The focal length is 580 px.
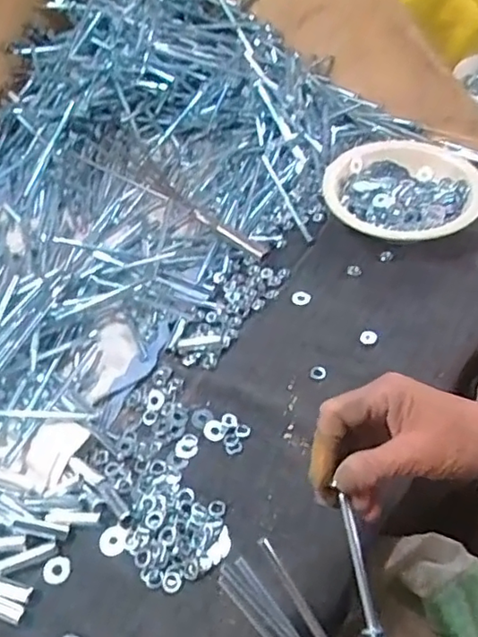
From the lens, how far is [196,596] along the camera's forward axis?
1.336ft

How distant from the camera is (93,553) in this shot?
432 millimetres

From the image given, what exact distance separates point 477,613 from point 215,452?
0.795 feet

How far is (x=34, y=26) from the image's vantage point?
84.2 cm

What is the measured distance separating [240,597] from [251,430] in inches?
6.93

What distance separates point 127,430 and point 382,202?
0.382 metres

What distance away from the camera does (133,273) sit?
629 mm

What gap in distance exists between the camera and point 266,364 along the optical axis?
21.80 inches

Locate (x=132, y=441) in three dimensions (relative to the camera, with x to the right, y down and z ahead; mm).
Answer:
(-91, 106, 499)

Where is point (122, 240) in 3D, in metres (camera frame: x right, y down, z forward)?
(-0.141, -0.094, 0.699)

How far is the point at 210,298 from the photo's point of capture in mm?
608

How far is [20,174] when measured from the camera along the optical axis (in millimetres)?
795

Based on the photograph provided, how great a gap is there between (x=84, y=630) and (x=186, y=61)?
722 millimetres

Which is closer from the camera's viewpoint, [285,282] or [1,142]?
[285,282]

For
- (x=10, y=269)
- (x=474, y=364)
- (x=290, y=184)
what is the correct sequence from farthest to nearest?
(x=290, y=184) → (x=10, y=269) → (x=474, y=364)

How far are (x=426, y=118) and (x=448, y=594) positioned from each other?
649mm

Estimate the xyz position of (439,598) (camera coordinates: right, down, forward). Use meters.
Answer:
(0.158, 0.222, 0.461)

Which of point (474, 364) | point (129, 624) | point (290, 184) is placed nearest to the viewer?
point (129, 624)

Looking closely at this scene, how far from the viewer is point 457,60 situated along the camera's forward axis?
0.872m

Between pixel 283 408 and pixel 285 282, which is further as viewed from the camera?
pixel 285 282

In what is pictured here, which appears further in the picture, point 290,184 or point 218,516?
point 290,184

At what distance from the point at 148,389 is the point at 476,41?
687 millimetres

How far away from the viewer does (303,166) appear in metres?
0.754
